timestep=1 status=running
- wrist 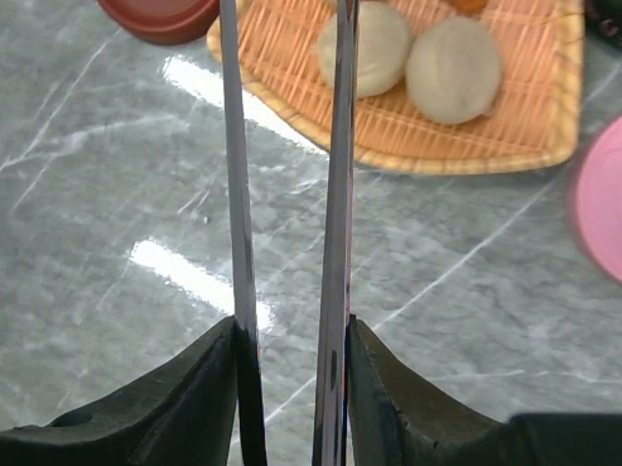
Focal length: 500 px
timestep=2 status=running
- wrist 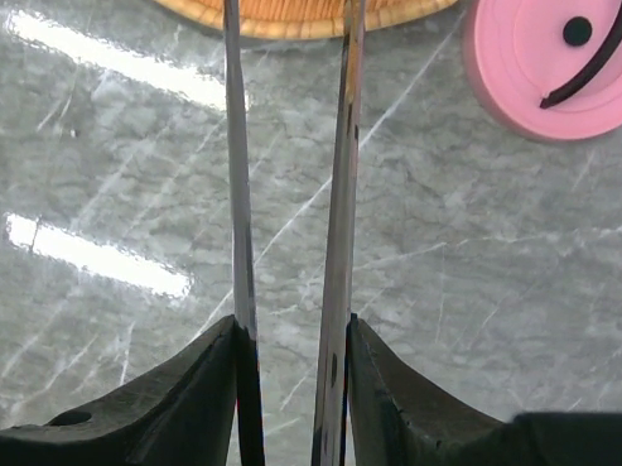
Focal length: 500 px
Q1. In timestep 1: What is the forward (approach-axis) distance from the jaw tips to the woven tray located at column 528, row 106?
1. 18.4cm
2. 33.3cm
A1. 1

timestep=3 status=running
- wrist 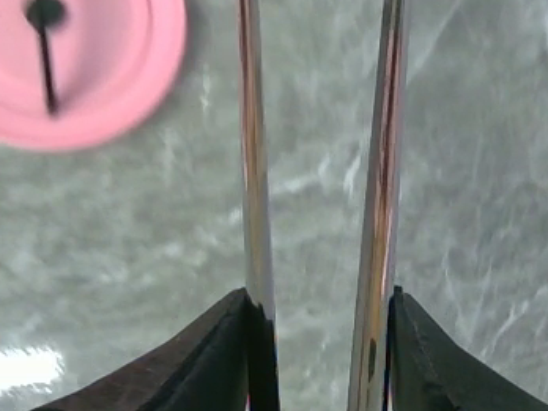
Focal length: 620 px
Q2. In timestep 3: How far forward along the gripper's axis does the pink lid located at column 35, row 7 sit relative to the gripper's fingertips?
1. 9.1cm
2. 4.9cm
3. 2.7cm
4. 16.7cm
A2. 4

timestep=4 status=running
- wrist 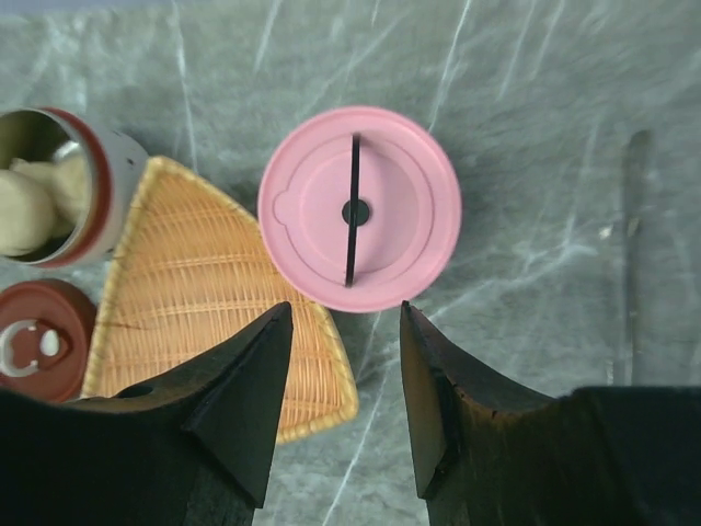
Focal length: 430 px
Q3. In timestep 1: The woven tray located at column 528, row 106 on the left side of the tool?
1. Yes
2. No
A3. 2

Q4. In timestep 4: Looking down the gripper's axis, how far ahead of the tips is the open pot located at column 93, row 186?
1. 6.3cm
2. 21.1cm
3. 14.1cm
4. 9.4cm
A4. 3

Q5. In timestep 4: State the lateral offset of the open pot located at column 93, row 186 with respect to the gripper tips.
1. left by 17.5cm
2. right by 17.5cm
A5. 1

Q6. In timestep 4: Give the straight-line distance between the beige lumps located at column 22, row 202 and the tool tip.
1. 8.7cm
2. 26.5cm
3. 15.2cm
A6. 2

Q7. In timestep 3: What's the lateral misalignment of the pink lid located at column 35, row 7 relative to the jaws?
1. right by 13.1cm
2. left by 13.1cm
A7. 2

